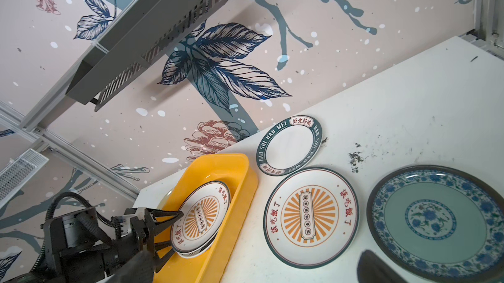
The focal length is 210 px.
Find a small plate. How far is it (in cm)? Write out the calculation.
Pixel: (311, 215)
Opposite edges: (310, 167), (310, 268)
Apparent size = 268 − 167 = 101 px
Physical size ≈ 17.3 cm
Distance = focal length × physical size ÷ apparent size = 210 × 17.3 ÷ 101 = 36.0 cm
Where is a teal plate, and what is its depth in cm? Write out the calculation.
Pixel: (442, 222)
Opposite edges: (422, 276), (464, 173)
Apparent size = √((464 − 422)² + (276 − 173)²) = 111 px
Physical size ≈ 14.3 cm
Distance = focal length × physical size ÷ apparent size = 210 × 14.3 ÷ 111 = 27.1 cm
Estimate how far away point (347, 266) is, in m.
0.307
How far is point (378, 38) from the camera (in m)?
0.486
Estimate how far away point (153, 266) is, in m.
0.096
